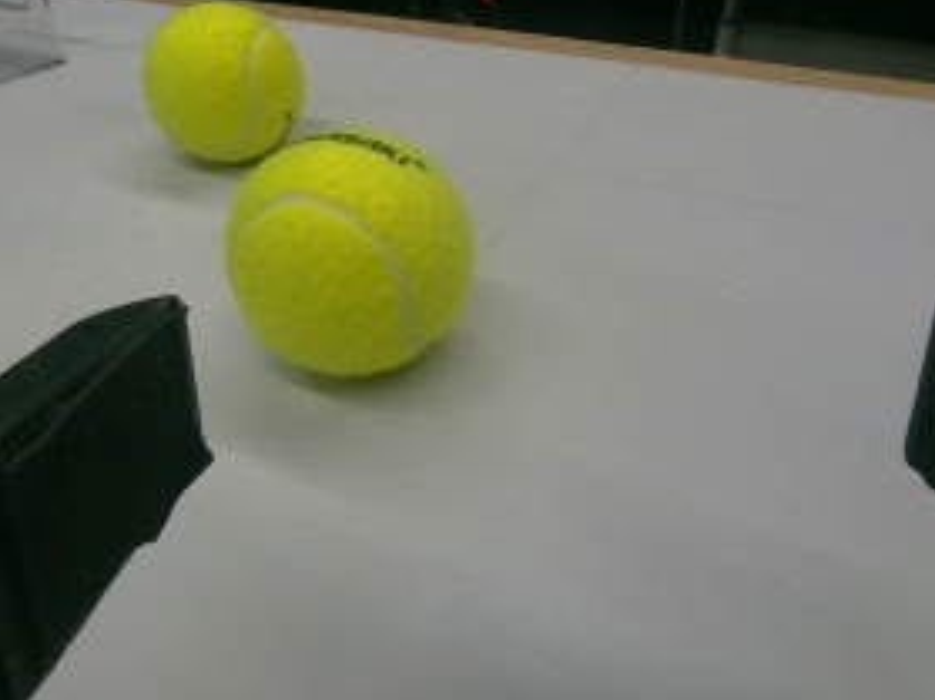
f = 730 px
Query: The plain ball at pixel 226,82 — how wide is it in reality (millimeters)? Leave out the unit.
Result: 61
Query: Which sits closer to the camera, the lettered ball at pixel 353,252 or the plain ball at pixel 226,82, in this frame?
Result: lettered ball
